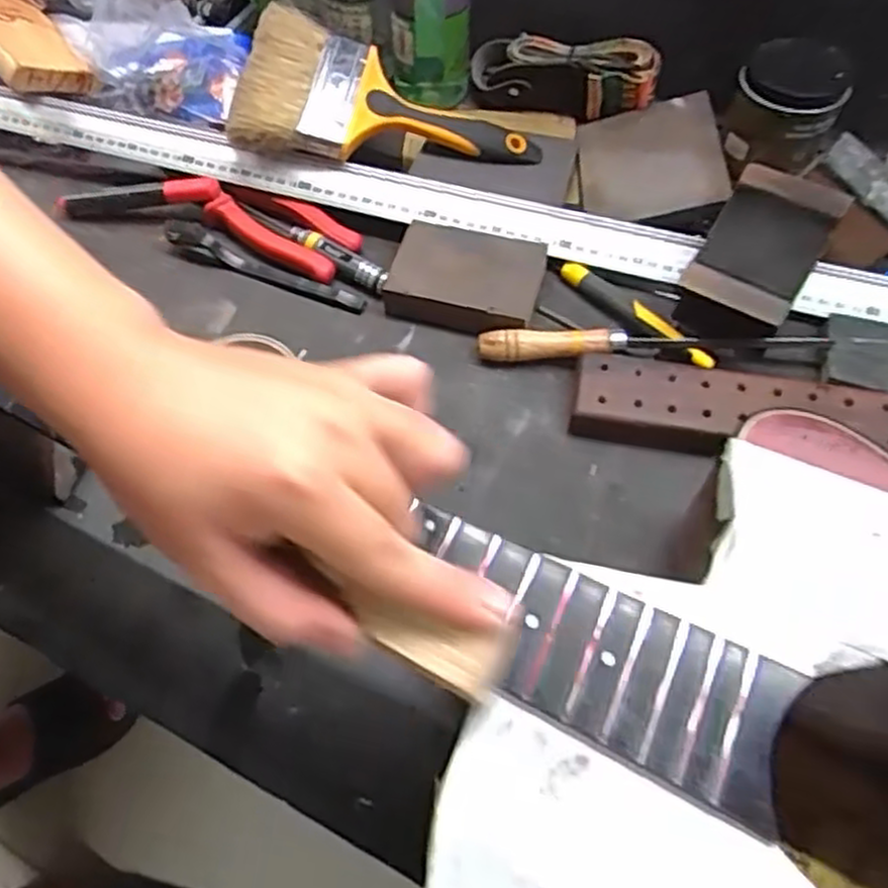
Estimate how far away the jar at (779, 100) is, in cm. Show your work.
Opposite edges: (790, 38), (790, 173)
Physical span parallel to the image plane: about 9.8 cm
Span in pixels = 173 - 38 = 135 px
Focal length: about 760 px
Distance = focal length * physical span / span in pixels = 760 * 9.8 / 135 = 55.2 cm
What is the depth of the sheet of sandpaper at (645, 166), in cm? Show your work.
Opposite edges: (577, 161), (726, 162)
Physical span parallel to the image plane: about 11.1 cm
Span in pixels = sqrt((726 - 577)^2 + (162 - 161)^2) = 149 px
Distance = focal length * physical span / span in pixels = 760 * 11.1 / 149 = 56.6 cm
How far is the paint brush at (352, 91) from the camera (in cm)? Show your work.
Opposite edges: (244, 65), (539, 163)
Physical span parallel to the image plane: about 23.9 cm
Span in pixels = sqrt((539 - 244)^2 + (163 - 65)^2) = 311 px
Distance = focal length * physical span / span in pixels = 760 * 23.9 / 311 = 58.4 cm
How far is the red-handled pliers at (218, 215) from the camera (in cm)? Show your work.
Opposite edges: (58, 199), (336, 270)
Physical span parallel to the image plane: about 22.0 cm
Span in pixels = sqrt((336 - 58)^2 + (270 - 199)^2) = 287 px
Distance = focal length * physical span / span in pixels = 760 * 22.0 / 287 = 58.3 cm
